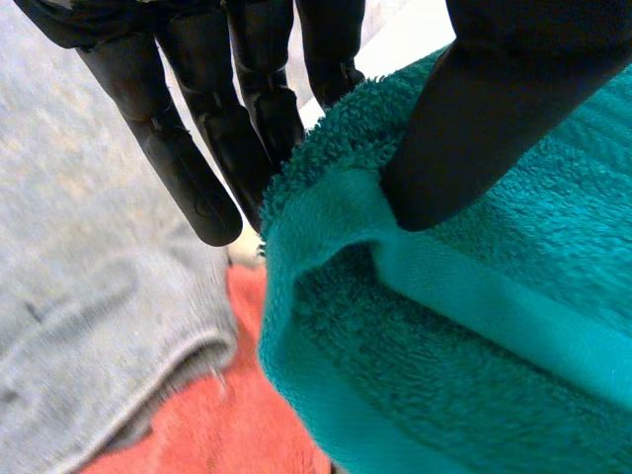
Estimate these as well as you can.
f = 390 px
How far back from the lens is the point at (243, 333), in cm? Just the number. 27
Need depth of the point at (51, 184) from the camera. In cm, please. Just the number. 45
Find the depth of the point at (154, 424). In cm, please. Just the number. 22
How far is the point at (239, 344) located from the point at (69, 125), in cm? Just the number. 35
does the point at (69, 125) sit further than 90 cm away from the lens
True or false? False
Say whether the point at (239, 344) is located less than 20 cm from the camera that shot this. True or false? False
